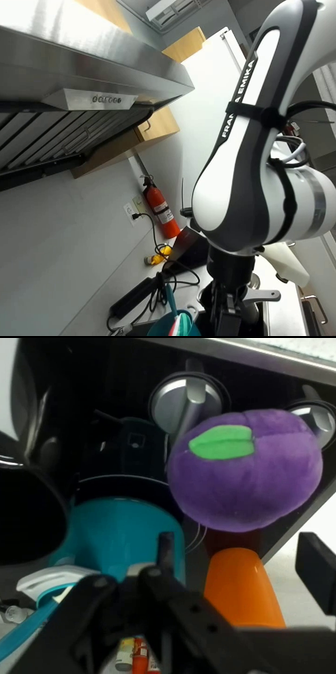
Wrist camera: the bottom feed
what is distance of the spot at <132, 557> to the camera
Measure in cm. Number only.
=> 22.9
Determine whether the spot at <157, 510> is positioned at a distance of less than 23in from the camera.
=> Yes
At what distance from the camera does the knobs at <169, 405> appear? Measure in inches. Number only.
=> 7.8
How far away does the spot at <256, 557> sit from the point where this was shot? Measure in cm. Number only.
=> 33.4
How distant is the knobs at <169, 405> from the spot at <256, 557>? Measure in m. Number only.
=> 0.194
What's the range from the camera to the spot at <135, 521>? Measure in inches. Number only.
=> 9.9
